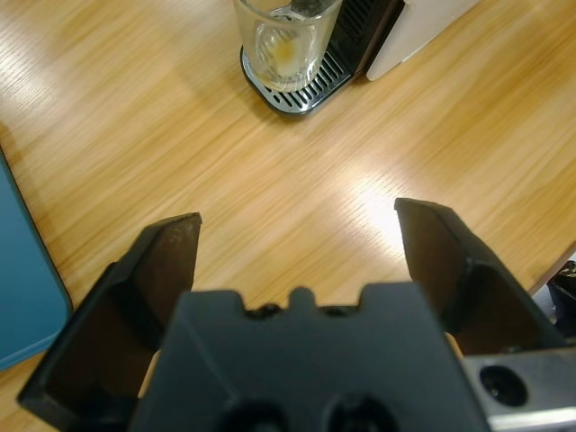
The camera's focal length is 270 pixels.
the spot at <28, 229> depth estimate: 228 millimetres
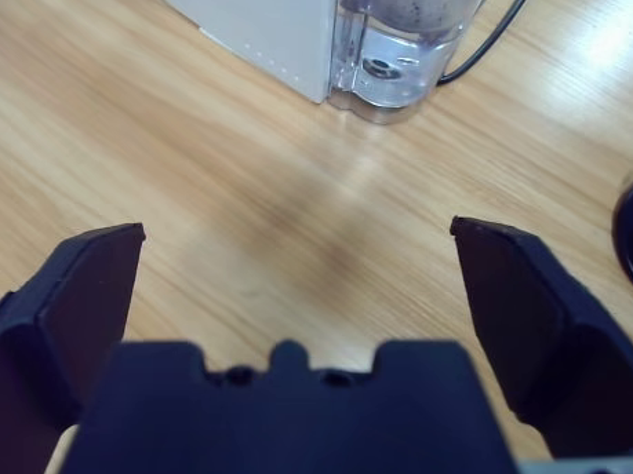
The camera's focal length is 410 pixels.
the spot at <221, 18> depth estimate: 304 millimetres
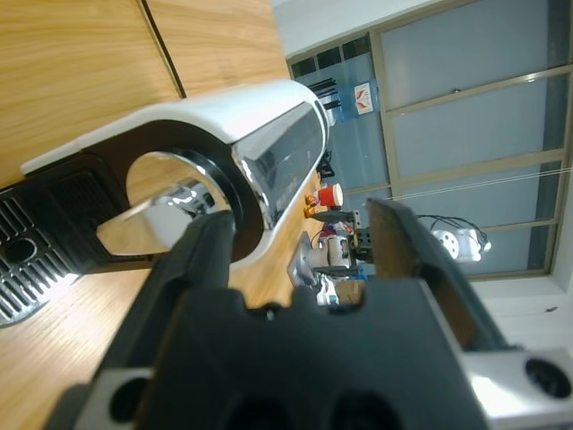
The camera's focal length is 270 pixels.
the spot at <198, 58> depth estimate: 442 millimetres
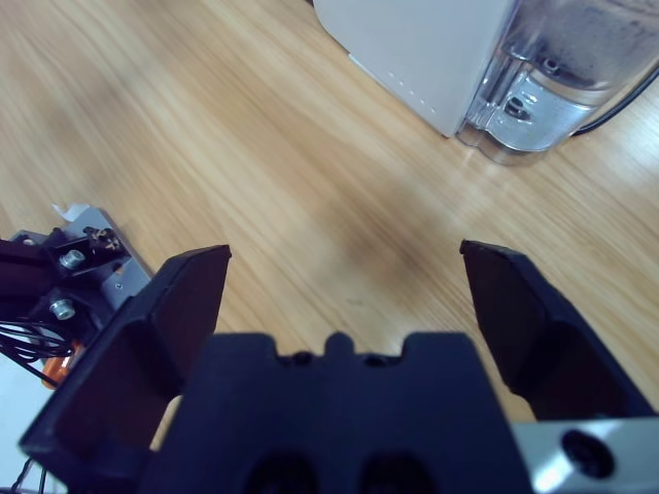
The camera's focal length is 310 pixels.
the spot at <157, 59> depth estimate: 309 millimetres
